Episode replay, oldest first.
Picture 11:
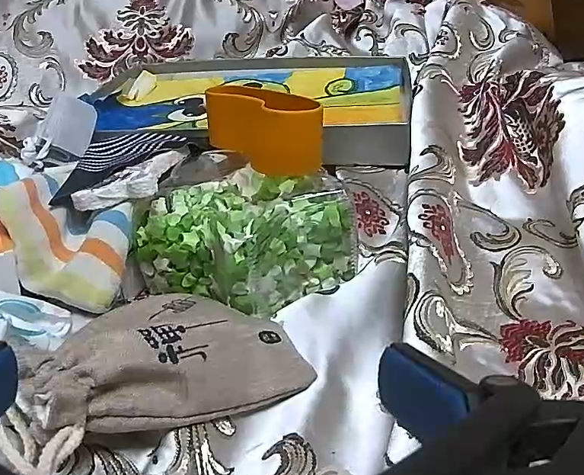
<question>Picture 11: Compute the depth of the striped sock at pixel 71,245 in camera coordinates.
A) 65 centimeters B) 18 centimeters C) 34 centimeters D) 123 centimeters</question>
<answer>C)</answer>
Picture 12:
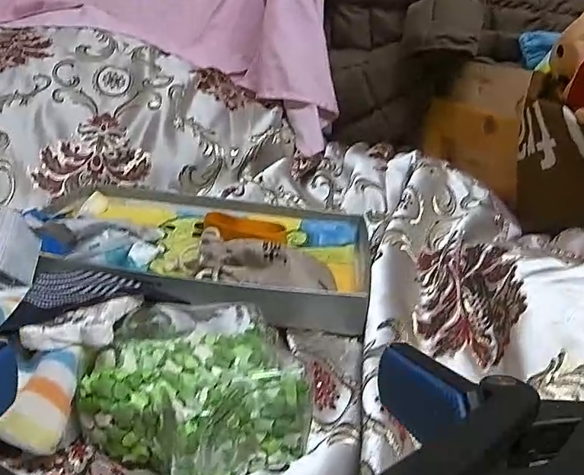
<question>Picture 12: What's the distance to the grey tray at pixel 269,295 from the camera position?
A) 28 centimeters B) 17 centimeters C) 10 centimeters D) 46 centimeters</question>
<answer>D)</answer>
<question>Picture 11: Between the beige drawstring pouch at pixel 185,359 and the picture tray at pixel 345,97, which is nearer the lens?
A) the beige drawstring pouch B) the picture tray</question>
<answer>A)</answer>
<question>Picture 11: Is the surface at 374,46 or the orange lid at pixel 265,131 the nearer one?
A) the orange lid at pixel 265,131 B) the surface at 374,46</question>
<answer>A)</answer>
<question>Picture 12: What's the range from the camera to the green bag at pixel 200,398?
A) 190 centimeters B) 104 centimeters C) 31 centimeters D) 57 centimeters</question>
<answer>C)</answer>
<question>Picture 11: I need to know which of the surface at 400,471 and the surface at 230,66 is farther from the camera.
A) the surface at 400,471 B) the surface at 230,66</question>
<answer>B)</answer>
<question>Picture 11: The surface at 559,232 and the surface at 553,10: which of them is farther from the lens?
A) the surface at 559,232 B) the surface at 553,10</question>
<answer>B)</answer>
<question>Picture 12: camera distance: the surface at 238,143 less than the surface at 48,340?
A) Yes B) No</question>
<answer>B)</answer>
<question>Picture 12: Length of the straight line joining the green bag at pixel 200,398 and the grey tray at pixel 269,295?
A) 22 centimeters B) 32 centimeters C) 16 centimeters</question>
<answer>C)</answer>
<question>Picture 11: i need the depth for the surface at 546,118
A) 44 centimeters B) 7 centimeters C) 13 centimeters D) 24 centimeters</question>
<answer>A)</answer>
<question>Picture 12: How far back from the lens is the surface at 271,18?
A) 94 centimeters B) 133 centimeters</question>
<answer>A)</answer>
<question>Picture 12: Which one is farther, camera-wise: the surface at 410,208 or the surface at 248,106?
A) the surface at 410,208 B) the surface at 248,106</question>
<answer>B)</answer>
